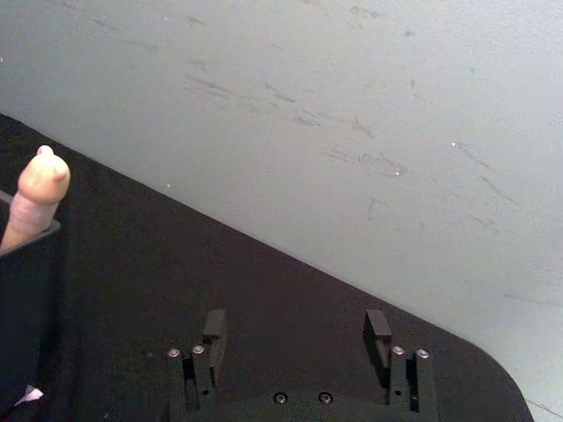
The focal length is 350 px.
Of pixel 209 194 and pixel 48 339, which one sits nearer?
pixel 48 339

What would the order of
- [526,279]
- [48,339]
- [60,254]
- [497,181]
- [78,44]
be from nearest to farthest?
[48,339]
[60,254]
[497,181]
[526,279]
[78,44]

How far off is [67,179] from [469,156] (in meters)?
0.362

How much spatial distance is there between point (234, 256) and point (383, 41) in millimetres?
278

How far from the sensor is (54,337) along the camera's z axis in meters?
0.249

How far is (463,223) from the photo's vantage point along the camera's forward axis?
0.386 m

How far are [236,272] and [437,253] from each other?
0.236m

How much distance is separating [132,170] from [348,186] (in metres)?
0.296

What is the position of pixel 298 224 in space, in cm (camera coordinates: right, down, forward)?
(2.4, 1.7, 44.0)

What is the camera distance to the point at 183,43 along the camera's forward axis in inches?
15.68

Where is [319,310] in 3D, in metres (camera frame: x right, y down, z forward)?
(0.044, 0.108, 0.375)

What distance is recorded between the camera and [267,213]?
17.53 inches

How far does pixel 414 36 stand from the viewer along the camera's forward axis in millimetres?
334

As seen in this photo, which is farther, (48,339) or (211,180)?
(211,180)

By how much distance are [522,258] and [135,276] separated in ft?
1.347

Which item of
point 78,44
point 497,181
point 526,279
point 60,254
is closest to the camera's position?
point 60,254

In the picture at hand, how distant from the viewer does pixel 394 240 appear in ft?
1.358

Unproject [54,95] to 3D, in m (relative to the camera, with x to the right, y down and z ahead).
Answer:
(-0.310, -0.160, 0.472)

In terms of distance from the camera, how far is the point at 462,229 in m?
0.388

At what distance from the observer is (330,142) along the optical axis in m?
0.393

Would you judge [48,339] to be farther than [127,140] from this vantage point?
No

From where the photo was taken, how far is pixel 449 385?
350 millimetres

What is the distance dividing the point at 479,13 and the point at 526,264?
267 millimetres
